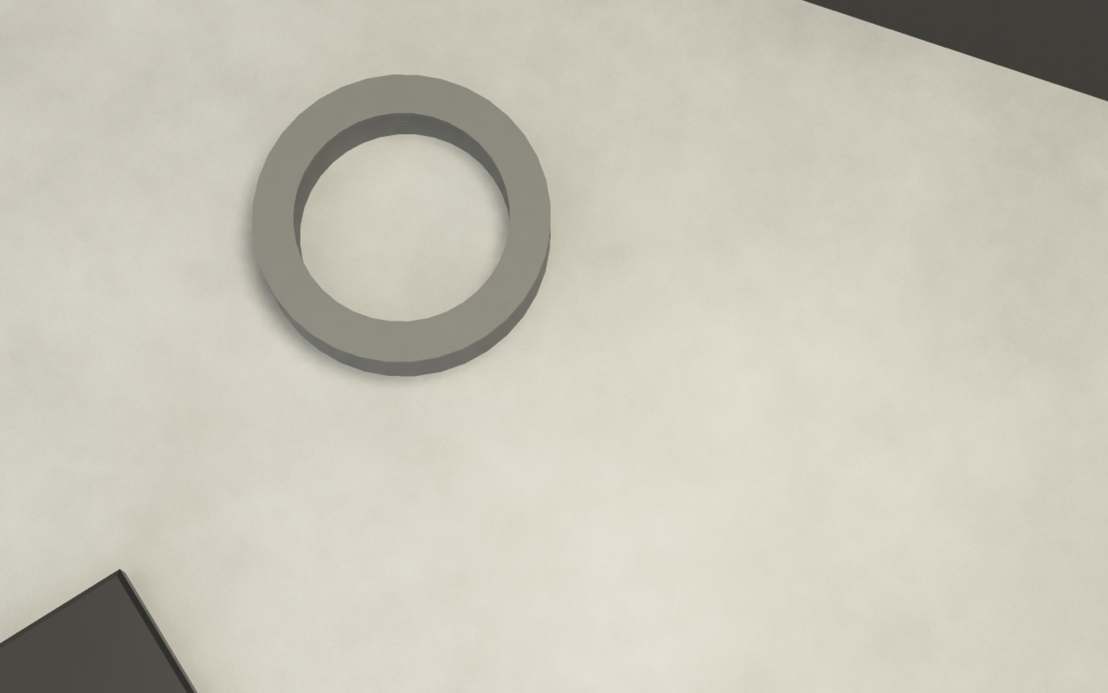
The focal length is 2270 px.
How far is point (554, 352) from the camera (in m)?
0.811
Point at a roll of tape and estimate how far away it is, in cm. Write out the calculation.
Pixel: (362, 124)
Endpoints: (401, 74), (401, 375)
Span in the image = 375 - 74 = 301 px
True span ≈ 10.7 cm
Depth = focal length · true span / span in the image = 2270 · 10.7 / 301 = 80.7 cm
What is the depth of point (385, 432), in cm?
80.4
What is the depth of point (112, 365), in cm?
80.9
